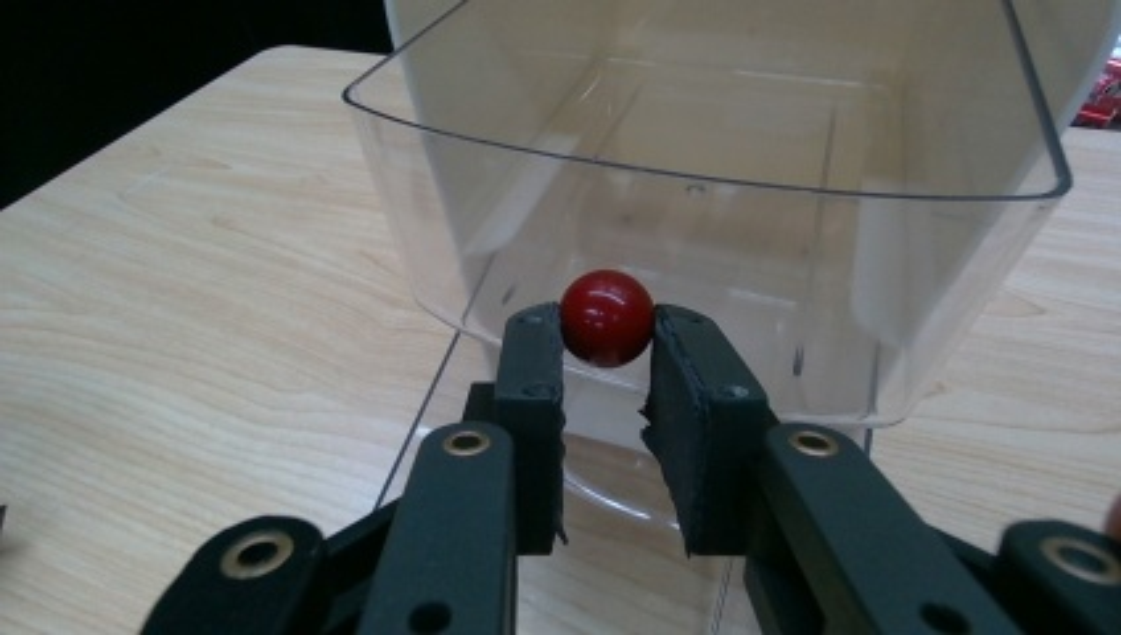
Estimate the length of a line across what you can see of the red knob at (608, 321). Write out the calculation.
Real span ≈ 1.9 cm
Opposite edges: (608, 271), (608, 366)
Span in pixels = 366 - 271 = 95 px
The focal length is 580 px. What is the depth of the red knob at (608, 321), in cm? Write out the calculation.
Distance = focal length × real span / span in pixels = 580 × 1.9 / 95 = 11.6 cm
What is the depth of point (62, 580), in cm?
22.2
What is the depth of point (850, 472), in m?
0.066
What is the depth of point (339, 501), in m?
0.234
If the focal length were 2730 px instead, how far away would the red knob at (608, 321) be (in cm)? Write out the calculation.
Distance = focal length × real span / span in pixels = 2730 × 1.9 / 95 = 54.6 cm
